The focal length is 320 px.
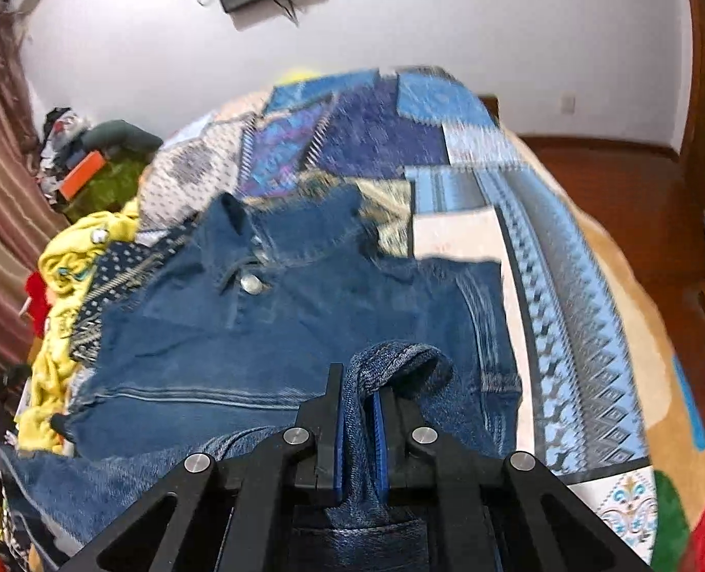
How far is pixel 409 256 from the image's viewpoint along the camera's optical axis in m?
0.303

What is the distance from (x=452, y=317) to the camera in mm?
208

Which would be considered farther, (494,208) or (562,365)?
(494,208)

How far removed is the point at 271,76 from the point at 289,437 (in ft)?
5.066

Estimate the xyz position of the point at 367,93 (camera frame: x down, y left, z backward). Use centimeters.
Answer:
(-35.9, -2.8, -51.1)

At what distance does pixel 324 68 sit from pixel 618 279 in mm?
1401

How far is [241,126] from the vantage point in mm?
580

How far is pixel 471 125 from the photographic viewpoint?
0.500 meters

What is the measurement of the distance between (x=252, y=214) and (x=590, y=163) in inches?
63.72

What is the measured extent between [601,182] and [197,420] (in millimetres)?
1616

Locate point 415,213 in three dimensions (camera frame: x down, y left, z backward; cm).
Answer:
(-8.5, -7.3, -35.6)

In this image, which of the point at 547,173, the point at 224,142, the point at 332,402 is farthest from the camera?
the point at 224,142

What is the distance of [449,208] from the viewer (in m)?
0.339

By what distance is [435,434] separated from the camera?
7.5 centimetres

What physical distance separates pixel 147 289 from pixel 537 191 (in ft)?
1.620

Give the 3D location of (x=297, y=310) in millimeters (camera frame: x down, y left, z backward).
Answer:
(21, 46, -261)

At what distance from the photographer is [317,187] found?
0.400 meters

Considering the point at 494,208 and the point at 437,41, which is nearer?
the point at 494,208

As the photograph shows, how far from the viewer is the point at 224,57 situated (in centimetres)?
108.8

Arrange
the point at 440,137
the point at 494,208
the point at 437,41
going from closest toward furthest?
the point at 494,208 < the point at 440,137 < the point at 437,41

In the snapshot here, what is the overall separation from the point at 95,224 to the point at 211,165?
0.986 ft

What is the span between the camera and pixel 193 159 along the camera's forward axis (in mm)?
563
